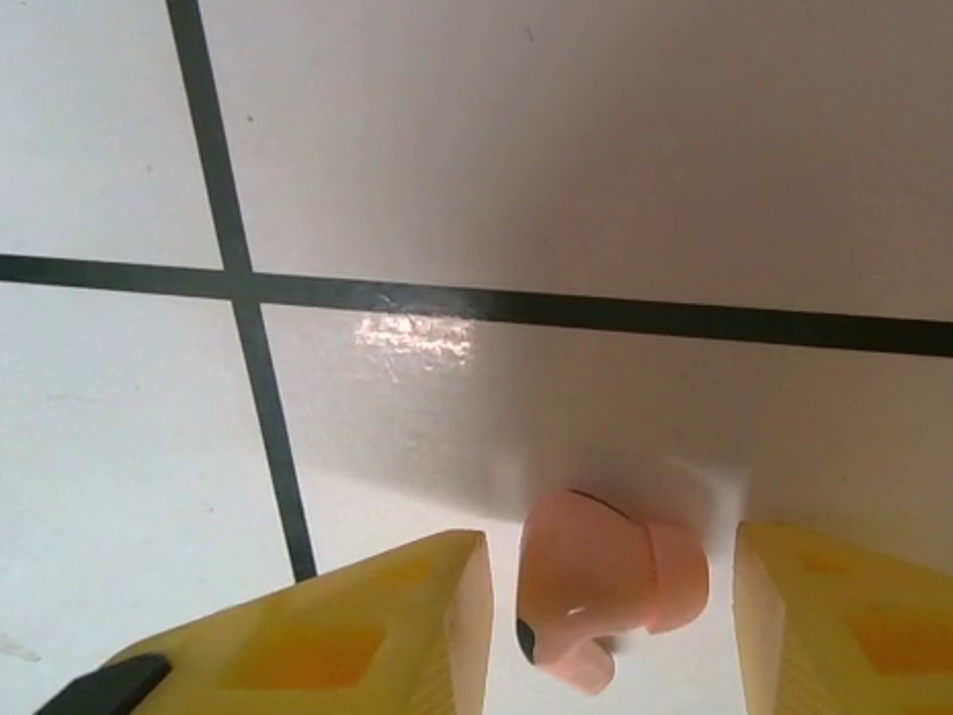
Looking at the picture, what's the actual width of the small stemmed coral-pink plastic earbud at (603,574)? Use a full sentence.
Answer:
A gripper closing on the small stemmed coral-pink plastic earbud at (603,574) needs an opening of about 2.0 centimeters.
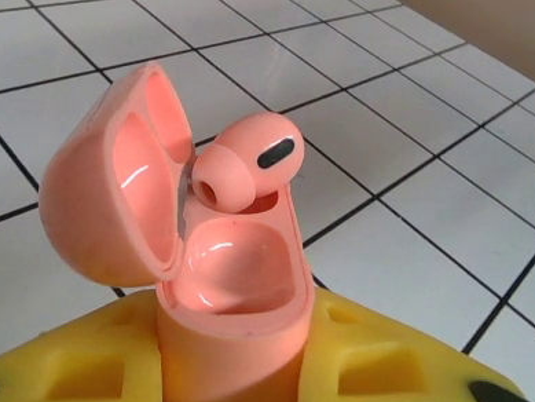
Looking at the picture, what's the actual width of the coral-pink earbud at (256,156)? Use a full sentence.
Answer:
A gripper closing on the coral-pink earbud at (256,156) needs an opening of about 1.4 centimeters.
